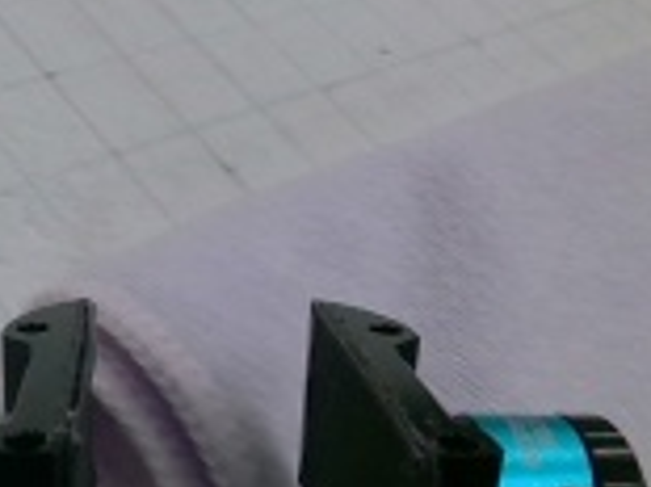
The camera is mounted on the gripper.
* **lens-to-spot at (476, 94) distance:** 9 inches.
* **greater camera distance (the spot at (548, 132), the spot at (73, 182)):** The spot at (548, 132).
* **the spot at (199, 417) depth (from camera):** 4 inches.
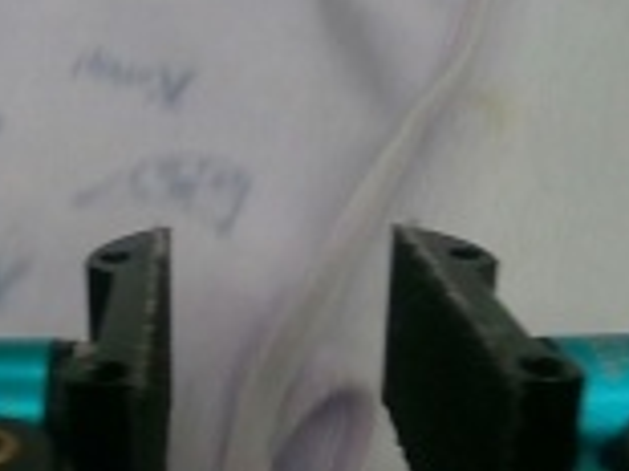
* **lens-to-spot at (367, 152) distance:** 6 inches.
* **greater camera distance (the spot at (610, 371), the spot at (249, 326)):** The spot at (249, 326).
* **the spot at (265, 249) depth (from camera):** 6 inches.
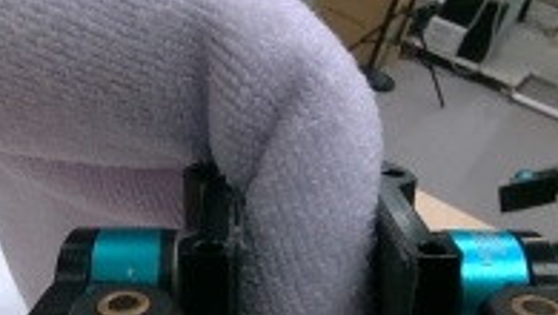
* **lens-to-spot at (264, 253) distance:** 3 inches.
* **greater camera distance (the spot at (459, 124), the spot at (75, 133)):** The spot at (459, 124).
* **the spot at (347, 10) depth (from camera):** 120 inches.
